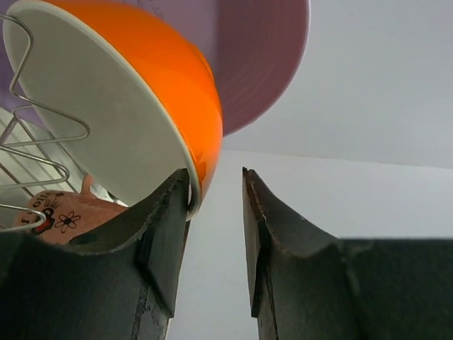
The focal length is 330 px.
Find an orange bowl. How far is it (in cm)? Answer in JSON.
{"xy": [146, 89], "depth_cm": 11.2}
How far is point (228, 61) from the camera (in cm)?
20.2
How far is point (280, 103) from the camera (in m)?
0.773
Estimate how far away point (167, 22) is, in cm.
18.3
